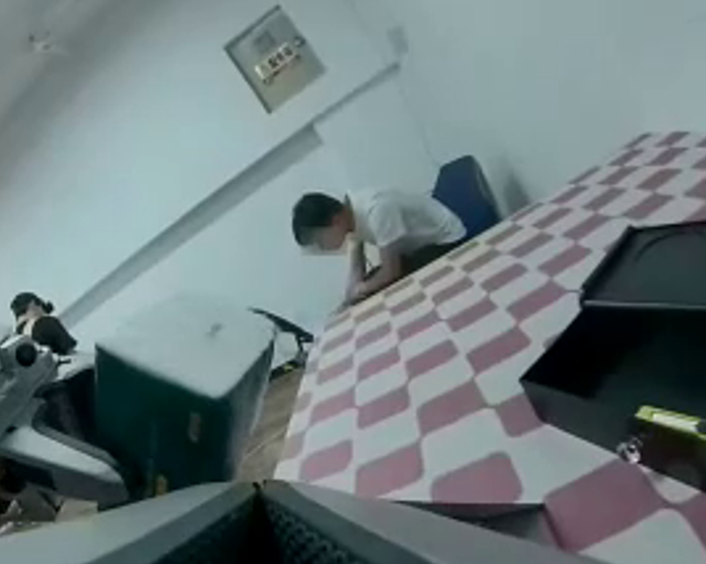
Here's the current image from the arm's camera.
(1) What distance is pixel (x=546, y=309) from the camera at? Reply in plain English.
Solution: Pixel (x=546, y=309) sits about 1.8 feet away.
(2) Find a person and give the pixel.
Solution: (x=372, y=225)
